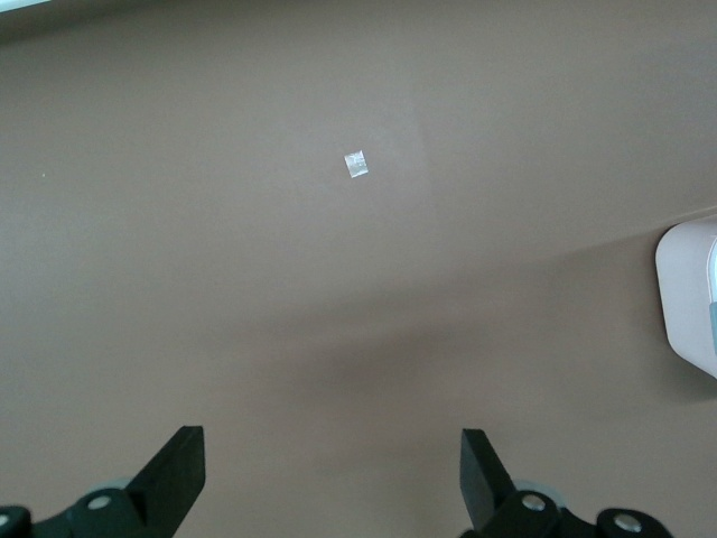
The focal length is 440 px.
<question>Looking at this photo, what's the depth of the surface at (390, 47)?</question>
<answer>around 0.536 meters</answer>
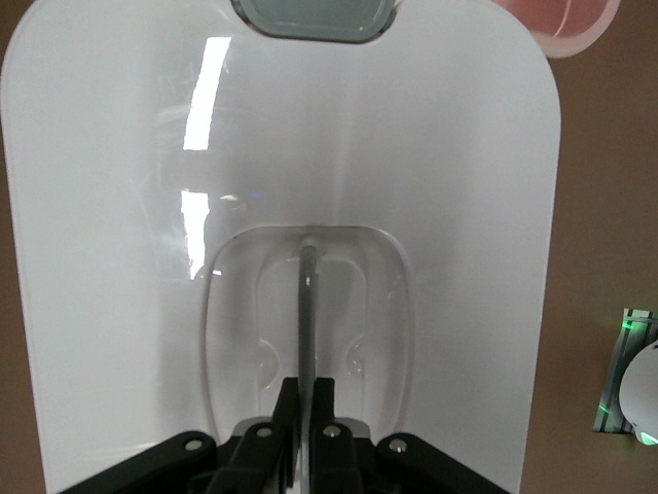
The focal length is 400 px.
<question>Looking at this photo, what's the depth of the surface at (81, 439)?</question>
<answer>around 0.173 meters</answer>
